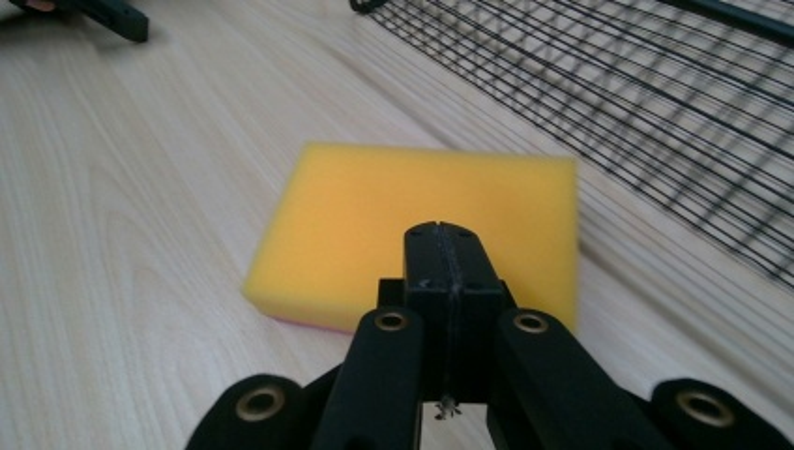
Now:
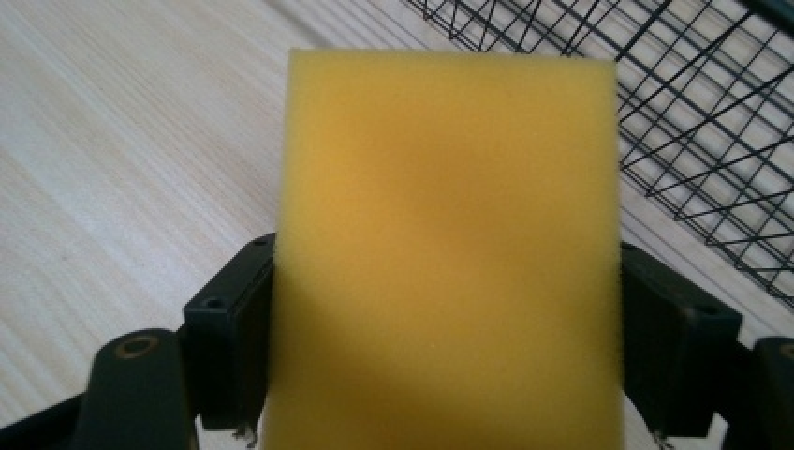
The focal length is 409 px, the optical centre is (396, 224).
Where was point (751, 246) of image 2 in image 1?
out of view
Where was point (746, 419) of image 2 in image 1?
on the gripper
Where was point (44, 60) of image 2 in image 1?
[260, 173]
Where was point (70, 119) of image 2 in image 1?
[270, 215]
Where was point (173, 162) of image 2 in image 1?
hidden
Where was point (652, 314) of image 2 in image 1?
on the gripper
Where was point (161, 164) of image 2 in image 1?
hidden
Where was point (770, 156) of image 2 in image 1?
out of view
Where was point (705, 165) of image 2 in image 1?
out of view
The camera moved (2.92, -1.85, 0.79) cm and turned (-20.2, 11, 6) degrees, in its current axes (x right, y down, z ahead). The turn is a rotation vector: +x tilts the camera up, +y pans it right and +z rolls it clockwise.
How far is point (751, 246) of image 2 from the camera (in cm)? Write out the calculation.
In image 1: out of view, so can't triangulate
Estimated depth ~ 14.4 cm
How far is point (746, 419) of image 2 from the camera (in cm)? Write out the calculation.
In image 1: it moves with the camera, so can't triangulate
Estimated depth ~ 6.0 cm
